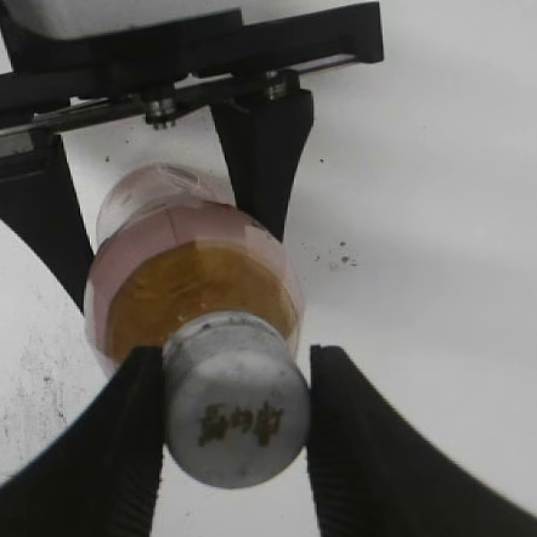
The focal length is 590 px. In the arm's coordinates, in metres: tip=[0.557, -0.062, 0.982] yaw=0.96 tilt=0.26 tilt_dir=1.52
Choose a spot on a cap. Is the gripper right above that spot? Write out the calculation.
Cap: at (238, 417)
Going straight down, the gripper lands at: (239, 393)
Error right in the image ≈ -0.002 m
Error up in the image ≈ 0.000 m
Image right, in the arm's axes = (cos(yaw), sin(yaw)) = (cos(0.96), sin(0.96)) = (0.574, 0.819)
Image up, in the arm's axes = (-sin(yaw), cos(yaw)) = (-0.819, 0.574)
Move = error right * image right + error up * image up = -0.002 * (0.574, 0.819) + 0.000 * (-0.819, 0.574) = (-0.001, -0.002) m
Goal = tip + move = (0.557, -0.062) + (-0.001, -0.002) = (0.556, -0.064) m
Length of the move = sqrt((-0.001)^2 + (-0.002)^2) = 0.002 m
Lined up (within 0.02 m)? 0.002 < 0.02, so yes
